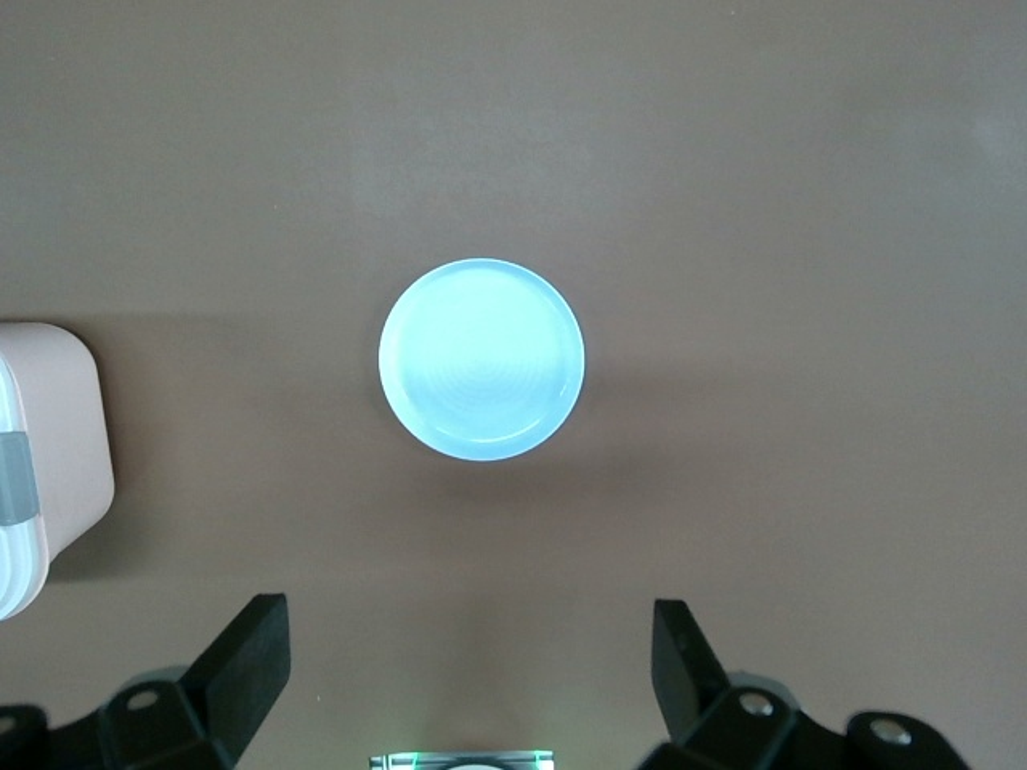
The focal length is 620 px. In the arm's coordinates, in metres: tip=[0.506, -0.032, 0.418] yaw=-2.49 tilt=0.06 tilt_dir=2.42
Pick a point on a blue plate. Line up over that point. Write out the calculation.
Blue plate: pixel (480, 360)
Going straight down, the gripper lands at: (495, 371)
Error right in the image ≈ -0.014 m
Error up in the image ≈ 0.011 m
Image right, in the arm's axes = (cos(yaw), sin(yaw)) = (cos(-2.49), sin(-2.49)) = (-0.795, -0.606)
Image up, in the arm's axes = (-sin(yaw), cos(yaw)) = (0.606, -0.795)
Move = error right × image right + error up × image up = -0.014 × (-0.795, -0.606) + 0.011 × (0.606, -0.795) = (0.018, 0.000) m
Target = tip + move = (0.506, -0.032) + (0.018, 0.000) = (0.524, -0.032) m
Distance to move = √(0.018² + 0.000²) = 0.018 m
Already lined up (within 0.02 m)? 0.018 < 0.02, so yes
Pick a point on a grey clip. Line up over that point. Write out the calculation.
Grey clip: pixel (16, 480)
Going straight down, the gripper lands at: (495, 371)
Error right in the image ≈ -0.334 m
Error up in the image ≈ -0.049 m
Image right, in the arm's axes = (cos(yaw), sin(yaw)) = (cos(-2.49), sin(-2.49)) = (-0.795, -0.606)
Image up, in the arm's axes = (-sin(yaw), cos(yaw)) = (0.606, -0.795)
Move = error right × image right + error up × image up = -0.334 × (-0.795, -0.606) + (-0.049) × (0.606, -0.795) = (0.236, 0.241) m
Target = tip + move = (0.506, -0.032) + (0.236, 0.241) = (0.742, 0.209) m
Distance to move = √(0.236² + 0.241²) = 0.337 m
Already lined up (within 0.02 m)? 0.337 ≥ 0.02, so no
